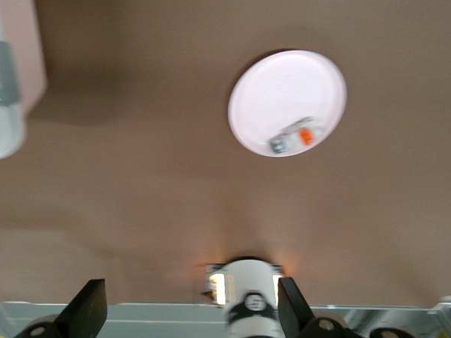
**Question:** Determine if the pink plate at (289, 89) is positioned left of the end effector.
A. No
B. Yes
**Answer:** A

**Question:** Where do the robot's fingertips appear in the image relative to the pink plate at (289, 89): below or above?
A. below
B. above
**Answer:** A

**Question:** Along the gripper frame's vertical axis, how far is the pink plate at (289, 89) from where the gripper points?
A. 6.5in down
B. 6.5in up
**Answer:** B

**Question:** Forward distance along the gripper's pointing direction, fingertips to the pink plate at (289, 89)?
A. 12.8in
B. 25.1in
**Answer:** A

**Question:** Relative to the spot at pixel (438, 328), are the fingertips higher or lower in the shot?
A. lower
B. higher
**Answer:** B

